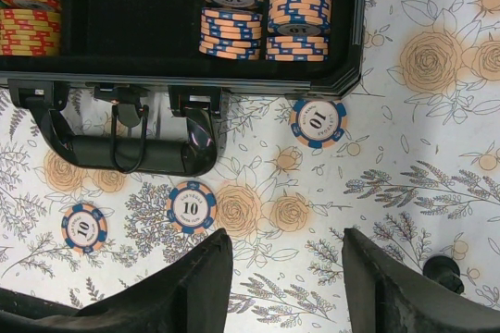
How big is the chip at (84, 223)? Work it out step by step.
Physical span ≈ 4.1 cm
Opposite edges: (84, 203), (84, 253)
Apparent span = 253 - 203 = 50 px
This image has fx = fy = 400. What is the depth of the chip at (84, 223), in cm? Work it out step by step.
Depth = focal length × physical span / apparent span = 400 × 4.1 / 50 = 32.8 cm
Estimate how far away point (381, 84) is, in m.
0.27
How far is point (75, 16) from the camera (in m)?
0.29
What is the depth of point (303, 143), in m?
0.28
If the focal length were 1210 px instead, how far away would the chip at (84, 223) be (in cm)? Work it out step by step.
Depth = focal length × physical span / apparent span = 1210 × 4.1 / 50 = 99.2 cm
